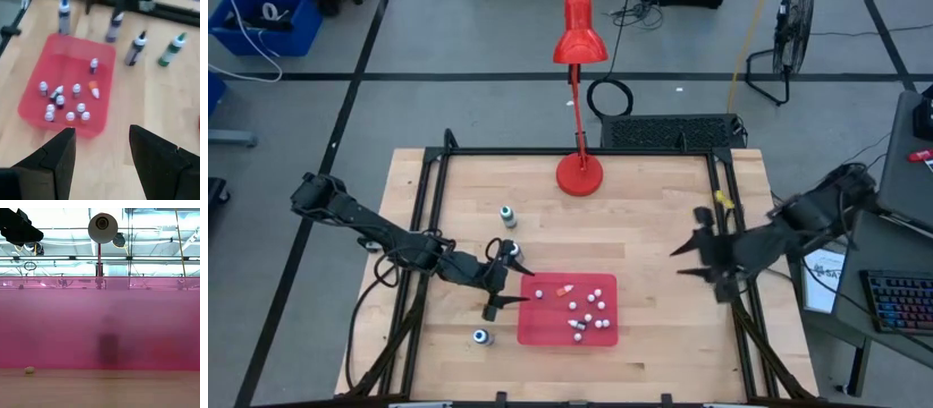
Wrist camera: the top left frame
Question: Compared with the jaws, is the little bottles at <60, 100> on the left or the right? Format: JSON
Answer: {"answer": "left"}

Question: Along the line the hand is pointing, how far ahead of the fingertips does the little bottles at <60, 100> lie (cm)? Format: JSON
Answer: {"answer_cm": 30.9}

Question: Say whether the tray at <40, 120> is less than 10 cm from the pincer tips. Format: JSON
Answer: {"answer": false}

